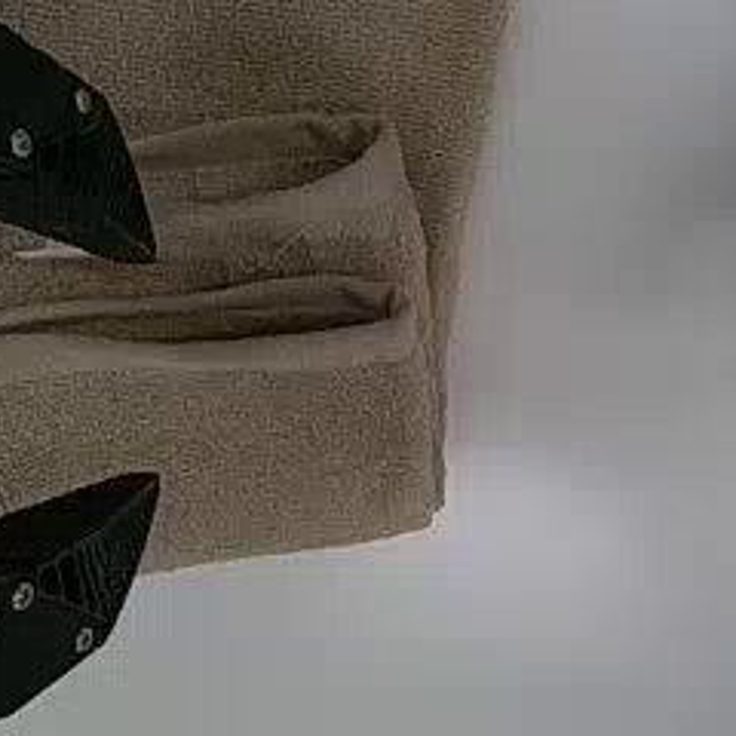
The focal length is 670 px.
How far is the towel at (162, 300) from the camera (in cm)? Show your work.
Actual span: about 16.6 cm
Endpoints: (140, 143), (199, 562)
Span in the image = sqrt((199 - 140)^2 + (562 - 143)^2) = 423 px
Depth = focal length * actual span / span in the image = 670 * 16.6 / 423 = 26.3 cm
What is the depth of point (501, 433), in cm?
32.0
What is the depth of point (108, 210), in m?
0.171
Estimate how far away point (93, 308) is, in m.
0.248
